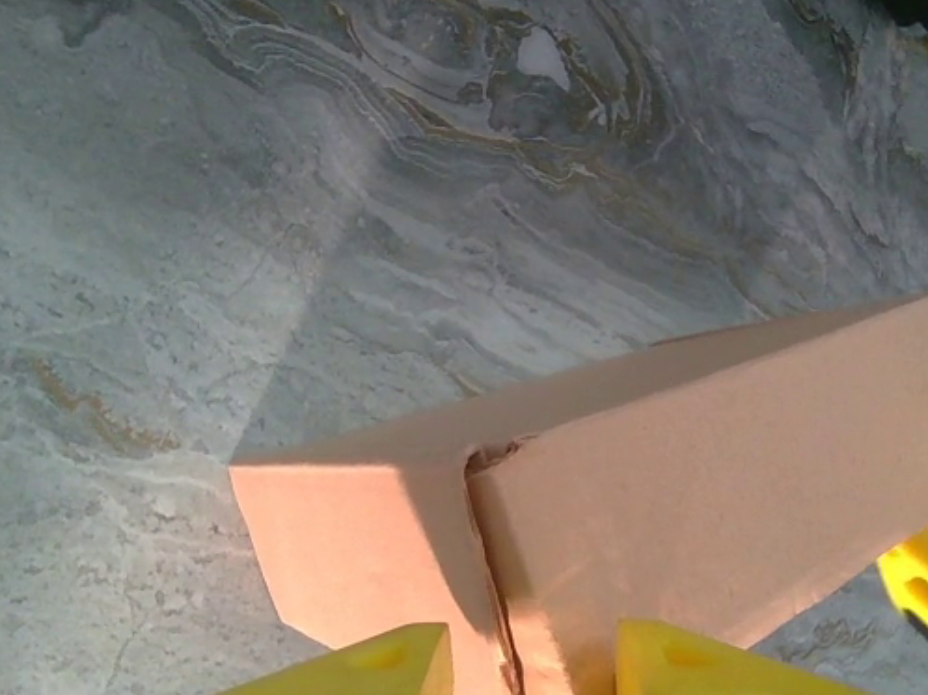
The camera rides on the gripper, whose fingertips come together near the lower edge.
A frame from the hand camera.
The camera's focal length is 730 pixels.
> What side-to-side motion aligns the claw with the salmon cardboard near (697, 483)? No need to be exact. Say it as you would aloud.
Twenty-seven millimetres right.
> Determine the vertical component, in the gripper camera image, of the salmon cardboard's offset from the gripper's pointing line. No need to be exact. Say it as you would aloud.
Eight millimetres up.
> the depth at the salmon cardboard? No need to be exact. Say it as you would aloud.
One hundred sixteen millimetres.
